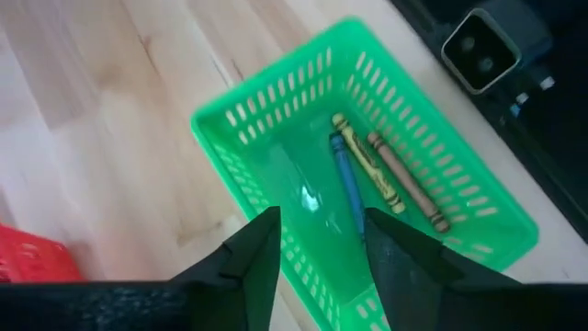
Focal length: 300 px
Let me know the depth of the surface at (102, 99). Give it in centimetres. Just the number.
21.8

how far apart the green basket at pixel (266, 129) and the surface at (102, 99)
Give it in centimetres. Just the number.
12.8

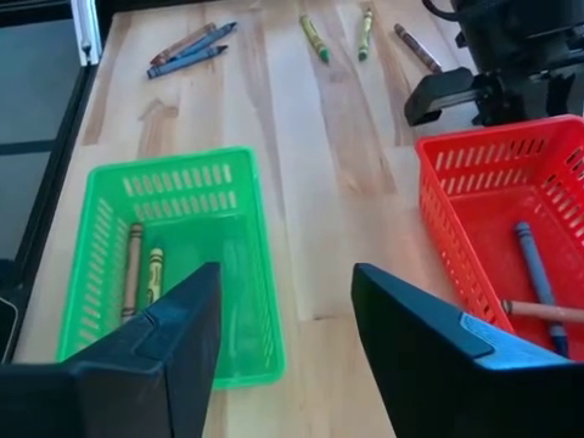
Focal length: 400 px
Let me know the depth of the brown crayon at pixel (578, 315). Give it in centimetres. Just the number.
23.5

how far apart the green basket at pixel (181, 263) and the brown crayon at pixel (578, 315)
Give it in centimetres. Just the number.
24.3

